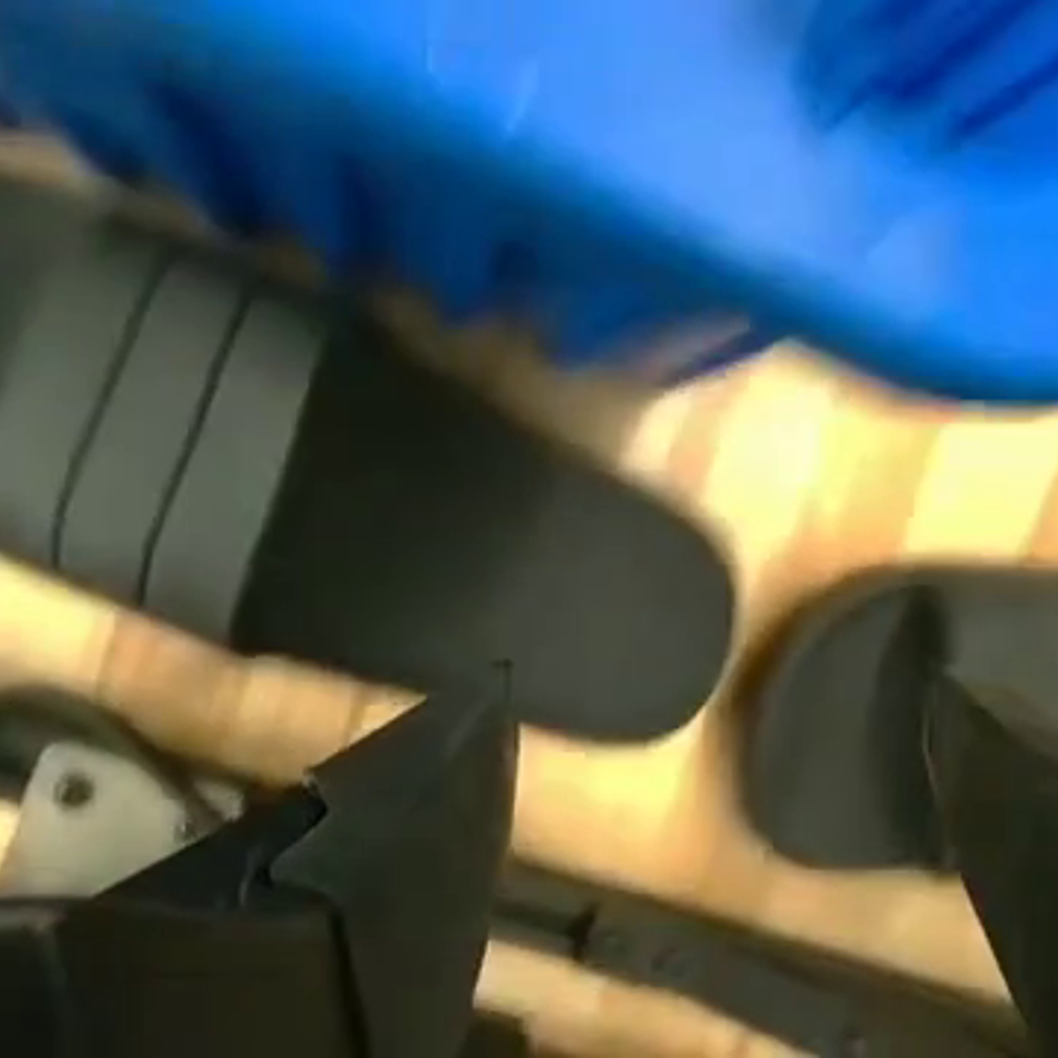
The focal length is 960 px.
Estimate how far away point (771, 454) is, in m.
0.30
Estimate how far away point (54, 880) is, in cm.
24.4
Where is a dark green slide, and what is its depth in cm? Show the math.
Position in the image: (145, 412)
Opposite edges: (209, 640), (347, 309)
Size in pixels = sqrt((347 - 209)^2 + (640 - 309)^2) = 359 px
Physical size: about 8.5 cm
Depth = focal length * physical size / size in pixels = 960 * 8.5 / 359 = 22.7 cm
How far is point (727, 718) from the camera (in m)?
0.30
